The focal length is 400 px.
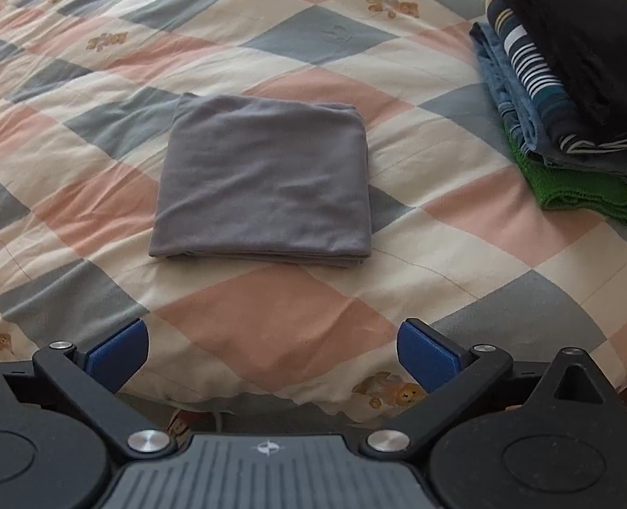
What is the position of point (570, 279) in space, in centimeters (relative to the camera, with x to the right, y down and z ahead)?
(27.0, 3.0, 36.0)

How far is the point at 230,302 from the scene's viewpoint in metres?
0.363

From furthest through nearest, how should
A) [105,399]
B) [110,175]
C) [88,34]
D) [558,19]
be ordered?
[88,34] → [110,175] → [558,19] → [105,399]

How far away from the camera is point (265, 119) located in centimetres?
40.8

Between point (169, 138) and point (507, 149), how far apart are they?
398mm

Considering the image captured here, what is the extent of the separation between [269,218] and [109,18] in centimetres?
57.7

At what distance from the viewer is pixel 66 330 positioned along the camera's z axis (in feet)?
1.188

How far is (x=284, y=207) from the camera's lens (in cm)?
38.0

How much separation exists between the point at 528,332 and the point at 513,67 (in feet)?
0.954

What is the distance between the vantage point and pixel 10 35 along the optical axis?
0.626 metres

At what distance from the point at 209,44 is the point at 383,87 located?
27.9cm

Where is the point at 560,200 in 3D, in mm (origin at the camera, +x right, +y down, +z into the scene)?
(287, -56, 401)

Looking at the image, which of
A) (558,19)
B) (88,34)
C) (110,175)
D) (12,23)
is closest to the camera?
(558,19)

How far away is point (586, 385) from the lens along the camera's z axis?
73 mm

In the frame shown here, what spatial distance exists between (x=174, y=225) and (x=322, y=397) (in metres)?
0.218

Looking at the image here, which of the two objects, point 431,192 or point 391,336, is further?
point 431,192

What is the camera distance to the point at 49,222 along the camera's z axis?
0.416 metres

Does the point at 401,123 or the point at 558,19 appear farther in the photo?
the point at 401,123

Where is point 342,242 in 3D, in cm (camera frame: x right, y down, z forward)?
(2.6, -1.1, 36.8)

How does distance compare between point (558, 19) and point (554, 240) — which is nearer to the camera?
point (558, 19)

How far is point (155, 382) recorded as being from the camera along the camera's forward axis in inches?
14.56

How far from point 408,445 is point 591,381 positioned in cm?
4.9

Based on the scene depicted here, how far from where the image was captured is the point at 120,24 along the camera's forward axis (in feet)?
1.891
